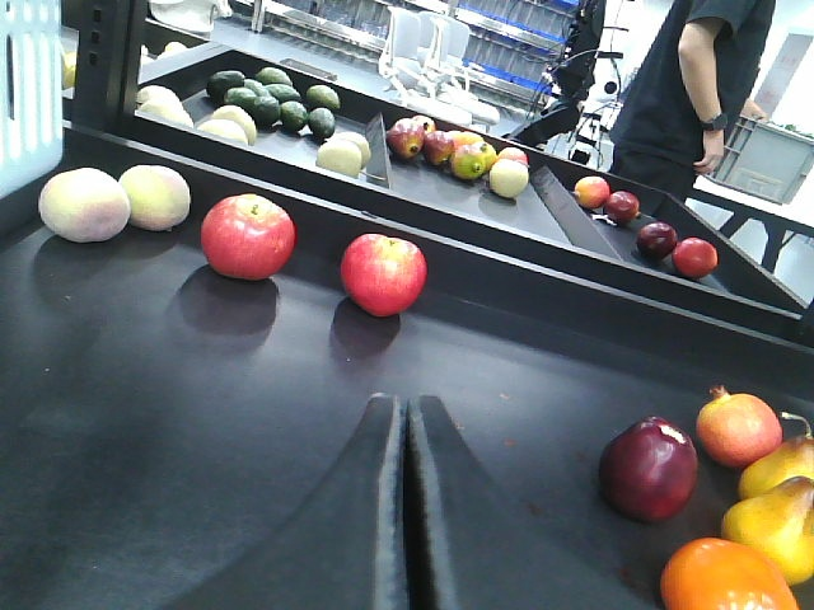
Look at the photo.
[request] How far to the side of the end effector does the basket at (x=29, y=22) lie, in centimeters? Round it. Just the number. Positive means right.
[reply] -25
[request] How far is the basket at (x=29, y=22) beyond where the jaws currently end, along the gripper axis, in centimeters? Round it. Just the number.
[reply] 36
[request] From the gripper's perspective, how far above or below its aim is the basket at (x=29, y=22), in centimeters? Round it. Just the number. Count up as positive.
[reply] 8
